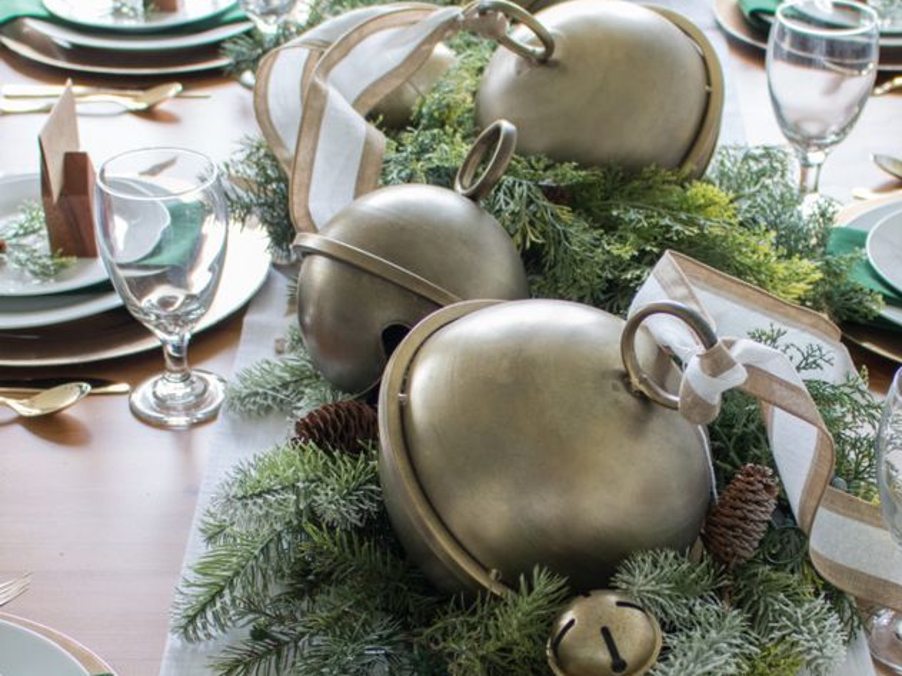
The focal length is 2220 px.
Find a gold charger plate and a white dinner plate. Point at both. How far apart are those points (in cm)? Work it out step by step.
Gold charger plate: at (899, 62), depth ≈ 219.8 cm
White dinner plate: at (137, 37), depth ≈ 221.2 cm
Offset across the image ≈ 75.9 cm
Depth offset = 221.2 − 219.8 = 1.4 cm
Straight-line distance = √(offset across the image² + depth offset²) = √(75.9² + 1.4²) = 75.9 cm
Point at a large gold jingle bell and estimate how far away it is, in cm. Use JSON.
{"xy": [536, 443], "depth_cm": 128.1}
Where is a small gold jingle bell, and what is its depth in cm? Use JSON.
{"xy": [402, 263], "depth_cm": 146.4}
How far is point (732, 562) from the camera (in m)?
1.344
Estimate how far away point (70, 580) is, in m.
1.453
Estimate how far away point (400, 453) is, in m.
1.320
